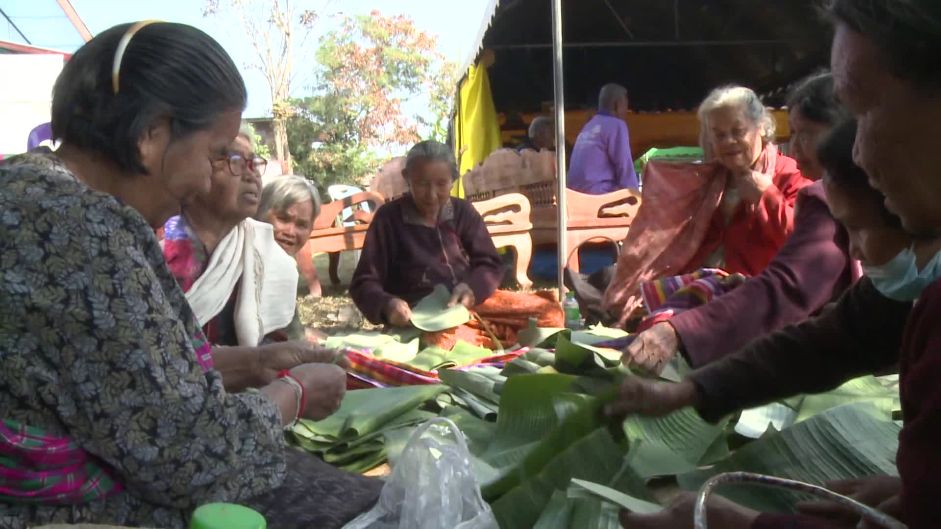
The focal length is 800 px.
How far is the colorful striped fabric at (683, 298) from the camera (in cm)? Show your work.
Edges: (638, 323), (745, 277)
Actual span ~ 39.9 cm
Span in the image = sqrt((745 - 638)**2 + (323 - 277)**2) = 116 px
Distance from the camera = focal length * actual span / span in the image = 800 * 39.9 / 116 = 275.2 cm
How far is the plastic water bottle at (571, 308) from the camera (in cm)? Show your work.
Edges: (570, 291), (575, 329)
Actual span ~ 21.4 cm
Span in the image = sqrt((575 - 570)**2 + (329 - 291)**2) = 38 px
Distance from the camera = focal length * actual span / span in the image = 800 * 21.4 / 38 = 450.5 cm
